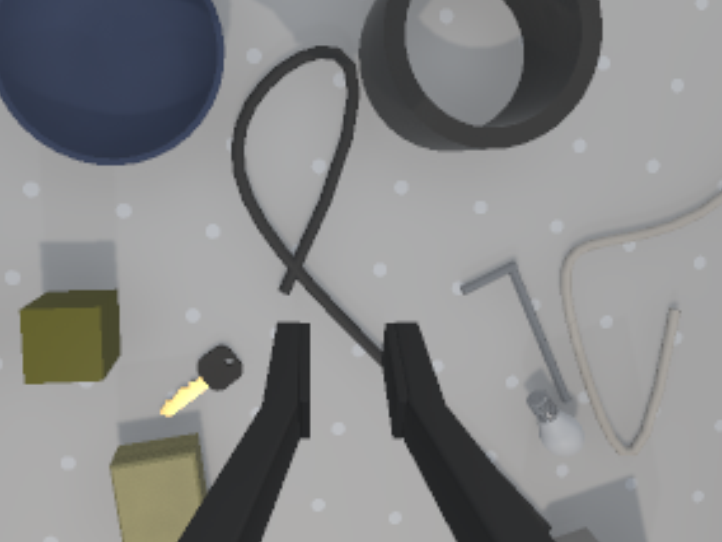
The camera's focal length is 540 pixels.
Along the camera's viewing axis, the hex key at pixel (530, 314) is 11.7 inches out.
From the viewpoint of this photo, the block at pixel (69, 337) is 8.7 inches away.
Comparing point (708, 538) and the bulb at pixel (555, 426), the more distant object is point (708, 538).
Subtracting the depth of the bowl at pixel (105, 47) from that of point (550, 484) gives 3.9 inches.
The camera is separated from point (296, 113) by 10.0 inches.
